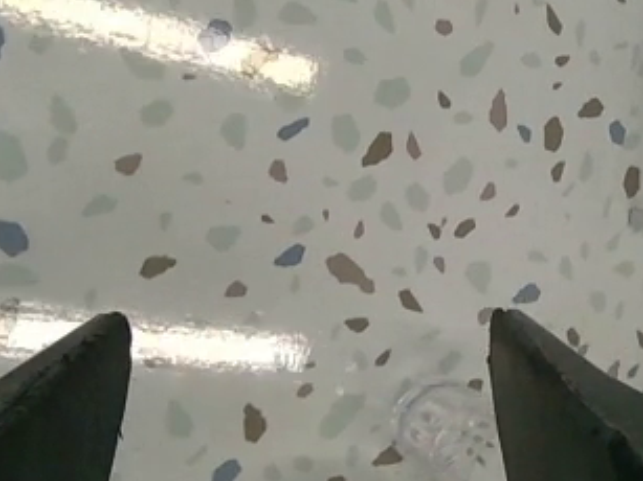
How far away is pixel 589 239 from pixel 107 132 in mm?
278

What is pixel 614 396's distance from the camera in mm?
100

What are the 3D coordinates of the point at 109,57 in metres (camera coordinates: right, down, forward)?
(-0.083, -0.072, 0.320)

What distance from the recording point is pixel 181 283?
1.156 ft

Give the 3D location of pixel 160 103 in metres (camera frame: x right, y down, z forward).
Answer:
(-0.066, -0.056, 0.333)

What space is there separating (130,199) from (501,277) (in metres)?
0.20

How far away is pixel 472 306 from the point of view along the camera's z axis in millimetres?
431

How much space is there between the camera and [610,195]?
18.27 inches

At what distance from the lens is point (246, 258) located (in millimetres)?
365

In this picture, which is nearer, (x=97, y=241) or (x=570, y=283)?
(x=97, y=241)

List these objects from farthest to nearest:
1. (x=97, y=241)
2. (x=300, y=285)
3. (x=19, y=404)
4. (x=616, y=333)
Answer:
(x=616, y=333) > (x=300, y=285) > (x=97, y=241) > (x=19, y=404)

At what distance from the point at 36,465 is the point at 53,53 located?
9.32 inches

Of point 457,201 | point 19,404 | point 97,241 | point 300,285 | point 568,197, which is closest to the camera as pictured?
point 19,404

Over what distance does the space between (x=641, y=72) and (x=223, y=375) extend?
0.29 metres

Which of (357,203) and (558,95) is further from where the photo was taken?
(558,95)

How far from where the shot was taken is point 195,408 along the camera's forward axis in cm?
36.7

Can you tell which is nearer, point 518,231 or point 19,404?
point 19,404

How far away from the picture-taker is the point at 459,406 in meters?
0.42

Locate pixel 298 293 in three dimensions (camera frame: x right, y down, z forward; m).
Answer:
(-0.010, 0.024, 0.380)

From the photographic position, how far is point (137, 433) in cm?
35.7

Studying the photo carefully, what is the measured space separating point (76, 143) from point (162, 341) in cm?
9.2

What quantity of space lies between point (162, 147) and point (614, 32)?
0.864 feet

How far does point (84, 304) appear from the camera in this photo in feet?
1.10
